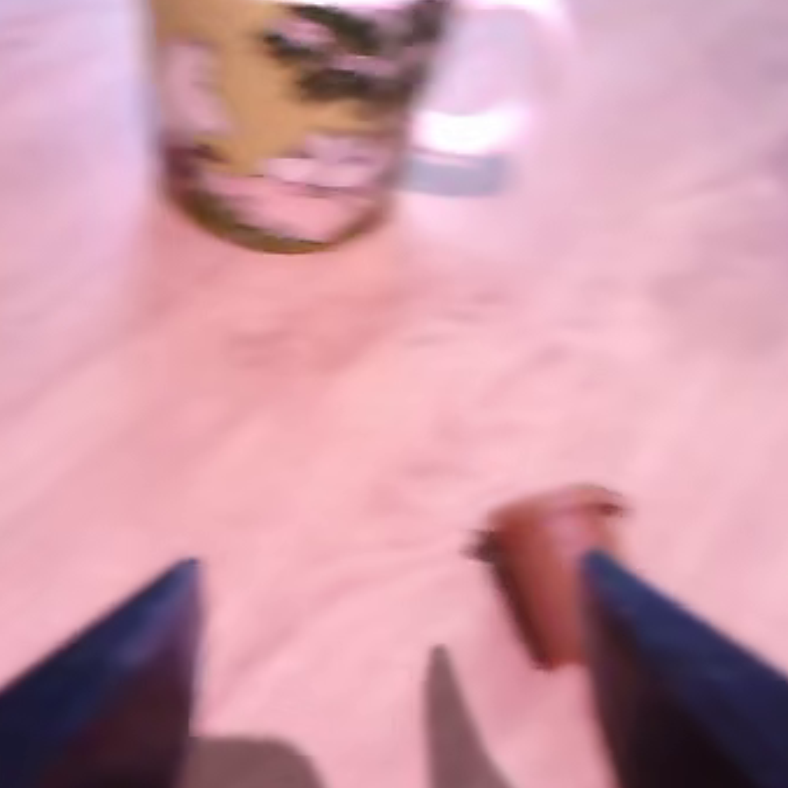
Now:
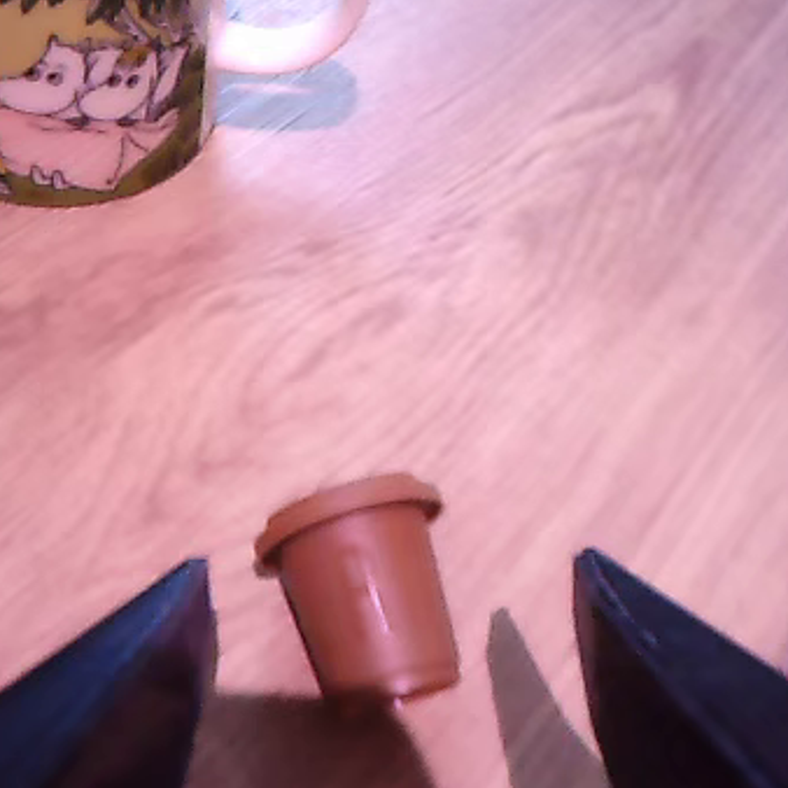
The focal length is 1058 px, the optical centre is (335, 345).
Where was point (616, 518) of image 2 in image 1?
[735, 531]
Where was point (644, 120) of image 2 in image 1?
[752, 203]
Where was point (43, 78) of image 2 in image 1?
[300, 156]
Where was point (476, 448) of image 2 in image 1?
[629, 470]
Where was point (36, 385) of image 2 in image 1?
[281, 398]
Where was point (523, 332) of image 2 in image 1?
[660, 377]
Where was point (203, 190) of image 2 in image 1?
[391, 243]
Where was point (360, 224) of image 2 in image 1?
[523, 281]
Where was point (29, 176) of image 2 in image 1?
[263, 228]
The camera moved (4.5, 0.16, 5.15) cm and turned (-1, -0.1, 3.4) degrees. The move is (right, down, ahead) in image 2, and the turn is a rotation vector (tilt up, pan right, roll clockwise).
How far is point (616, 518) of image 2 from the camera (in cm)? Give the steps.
Same point in image 1: (735, 531)
Lens distortion: small
With the camera's turn undone = (735, 531) rotated by (1, 0.1, -3.4) degrees = (746, 488)
Parallax in x = 746 − 616 = 130 px
Pixels from centre = 746 − 335 = 411 px
Depth = (focal length × move right − pixels from centre × move ahead) / parallax = (1058 × 4.5 − 411 × 5.15) / 130 = (4761 − 2116.65) / 130 = 2644.35 / 130 = 20.3 cm
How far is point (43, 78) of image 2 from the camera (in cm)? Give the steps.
Same point in image 1: (300, 156)
Lens distortion: small
With the camera's turn undone = (300, 156) rotated by (1, 0.1, -3.4) degrees = (290, 139)
Parallax in x = 290 − 43 = 247 px
Pixels from centre = 290 − 335 = -45 px
Depth = (focal length × move right − pixels from centre × move ahead) / parallax = (1058 × 4.5 − (-45) × 5.15) / 247 = (4761 − (-231.75)) / 247 = 4992.75 / 247 = 20.2 cm
